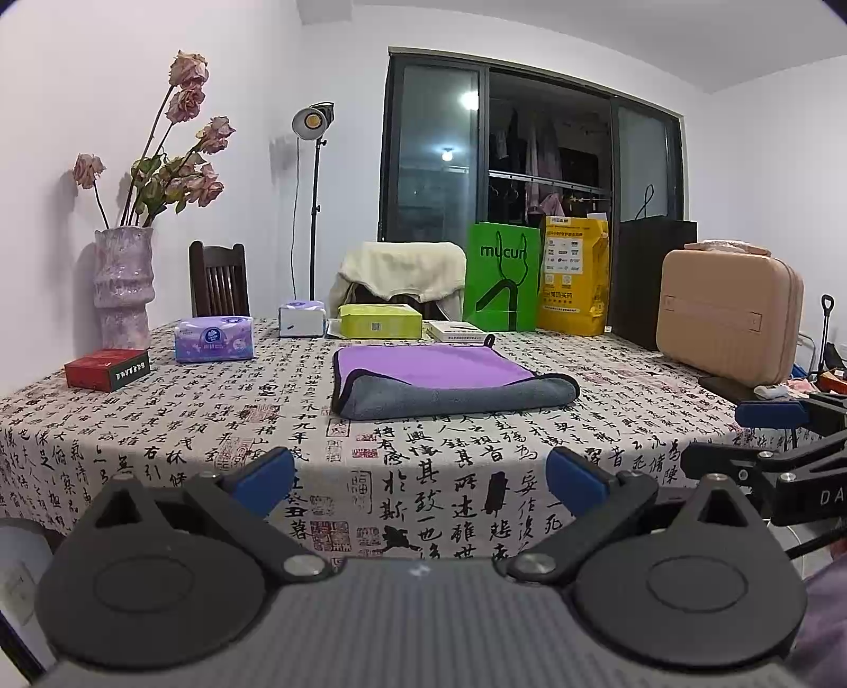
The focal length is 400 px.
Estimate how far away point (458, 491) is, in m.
0.326
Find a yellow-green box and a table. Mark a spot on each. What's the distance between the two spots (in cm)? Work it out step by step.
Yellow-green box: at (379, 320), depth ≈ 80.3 cm
Table: at (159, 424), depth ≈ 34.3 cm
Offset across the image ≈ 23.5 cm
Depth offset = 80.3 − 34.3 = 46.0 cm
Straight-line distance = √(offset across the image² + depth offset²) = √(23.5² + 46.0²) = 51.7 cm
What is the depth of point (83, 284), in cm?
53.5
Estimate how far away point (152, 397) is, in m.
0.412
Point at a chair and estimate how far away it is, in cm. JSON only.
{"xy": [218, 285], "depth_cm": 122.8}
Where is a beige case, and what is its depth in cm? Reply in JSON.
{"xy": [724, 313], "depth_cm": 54.9}
